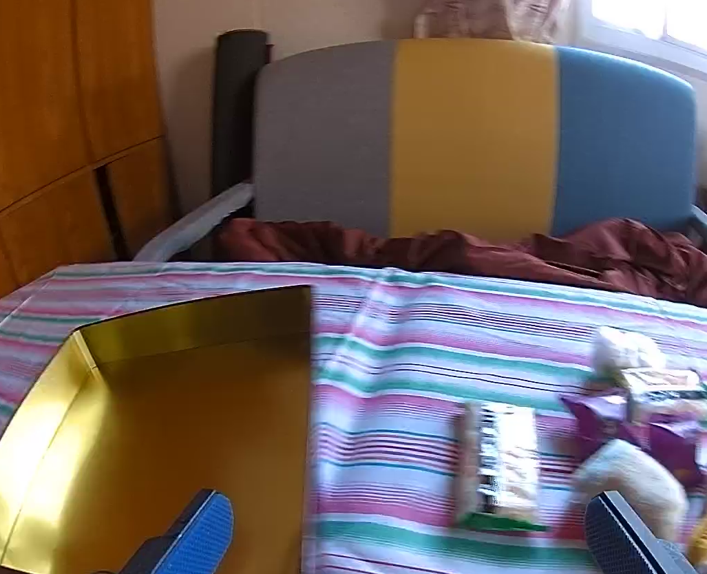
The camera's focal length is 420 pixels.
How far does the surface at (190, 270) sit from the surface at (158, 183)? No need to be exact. 97 cm
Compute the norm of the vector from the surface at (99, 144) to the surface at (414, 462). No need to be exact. 131 cm
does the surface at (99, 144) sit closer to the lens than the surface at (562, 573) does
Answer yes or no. No
